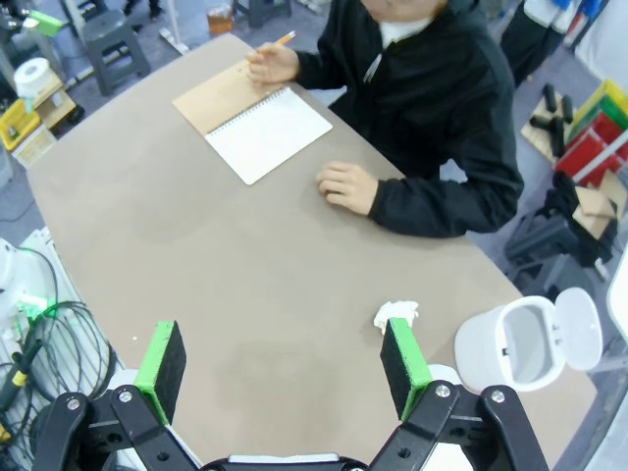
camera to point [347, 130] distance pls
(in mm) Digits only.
685
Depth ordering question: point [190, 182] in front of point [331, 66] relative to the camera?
yes
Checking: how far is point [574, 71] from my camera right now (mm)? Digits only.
2292
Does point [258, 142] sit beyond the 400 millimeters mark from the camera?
yes
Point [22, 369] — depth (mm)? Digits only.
523
